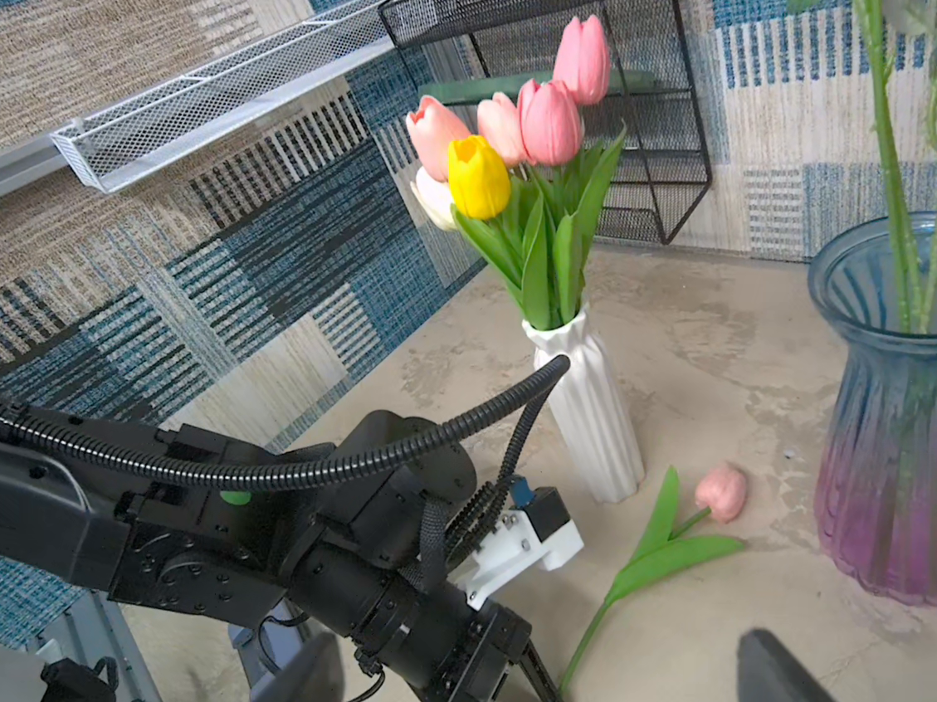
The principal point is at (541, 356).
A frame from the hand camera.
> Output the position of the white vase relative to the camera: x, y, z in centimetres, axes x right, y up, z forward.
(3.5, -3.5, 44.0)
